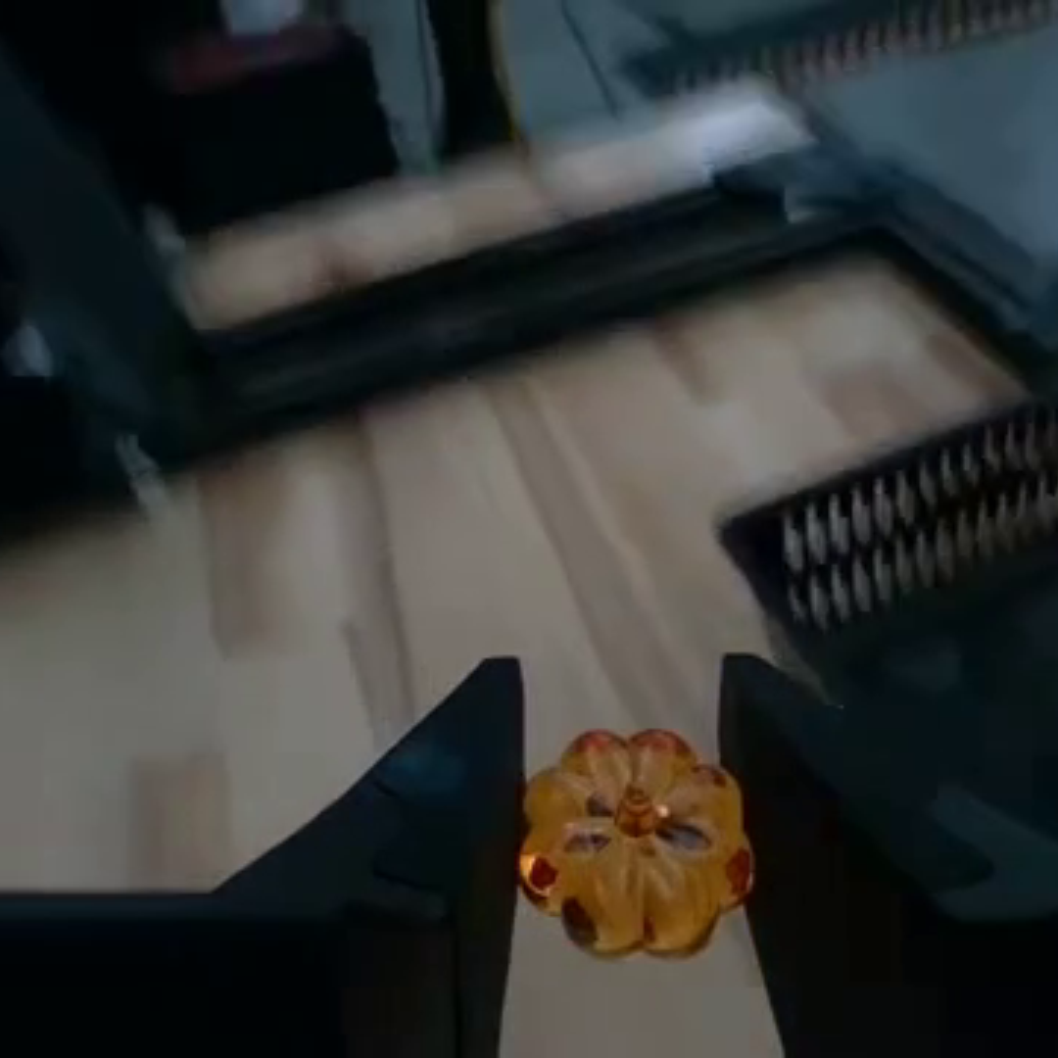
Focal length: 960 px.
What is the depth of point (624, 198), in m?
0.427
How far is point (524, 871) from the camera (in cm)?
8.7
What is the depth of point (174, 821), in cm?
26.4
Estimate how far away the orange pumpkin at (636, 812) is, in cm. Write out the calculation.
Actual size: about 1.9 cm
Edge pixels: (636, 736), (636, 947)
Size in the image = 947 - 736 = 211 px
Distance = focal length * actual size / size in the image = 960 * 1.9 / 211 = 8.6 cm
